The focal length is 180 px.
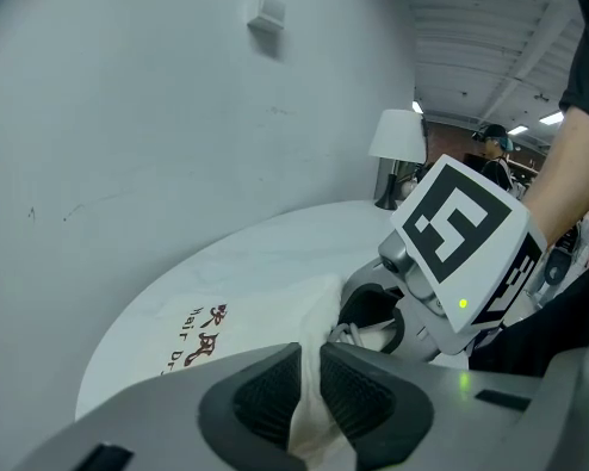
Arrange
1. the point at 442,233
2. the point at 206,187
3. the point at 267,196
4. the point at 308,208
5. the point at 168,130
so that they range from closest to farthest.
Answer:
the point at 442,233 < the point at 168,130 < the point at 206,187 < the point at 267,196 < the point at 308,208

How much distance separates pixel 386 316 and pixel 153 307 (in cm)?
35.7

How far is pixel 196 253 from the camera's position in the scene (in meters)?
0.406

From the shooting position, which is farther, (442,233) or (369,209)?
(369,209)

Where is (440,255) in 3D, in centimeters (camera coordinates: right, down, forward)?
(7.7, 0.9, 7.8)

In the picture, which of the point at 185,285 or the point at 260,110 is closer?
the point at 185,285

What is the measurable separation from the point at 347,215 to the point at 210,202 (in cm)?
42.0

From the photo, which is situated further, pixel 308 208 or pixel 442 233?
pixel 308 208

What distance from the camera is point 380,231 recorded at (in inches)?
19.11

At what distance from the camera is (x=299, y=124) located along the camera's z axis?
1.757 ft

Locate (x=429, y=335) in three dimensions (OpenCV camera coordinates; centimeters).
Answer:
(8.9, 6.4, 8.7)

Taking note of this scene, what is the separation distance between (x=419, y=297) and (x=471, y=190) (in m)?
0.073

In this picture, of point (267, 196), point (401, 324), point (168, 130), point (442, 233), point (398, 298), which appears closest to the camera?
point (442, 233)

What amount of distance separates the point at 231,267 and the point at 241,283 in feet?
0.178

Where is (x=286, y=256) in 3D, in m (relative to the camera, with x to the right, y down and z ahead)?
(-0.017, 0.046, 0.383)

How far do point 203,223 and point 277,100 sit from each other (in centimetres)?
38.3

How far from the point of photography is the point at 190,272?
33.6 centimetres

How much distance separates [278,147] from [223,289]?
414mm

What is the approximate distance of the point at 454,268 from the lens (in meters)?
0.068

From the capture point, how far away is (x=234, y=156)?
0.418 meters

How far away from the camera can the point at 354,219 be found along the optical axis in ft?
1.839

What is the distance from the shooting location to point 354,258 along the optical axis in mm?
374

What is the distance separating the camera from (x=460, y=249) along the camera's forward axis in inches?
2.67
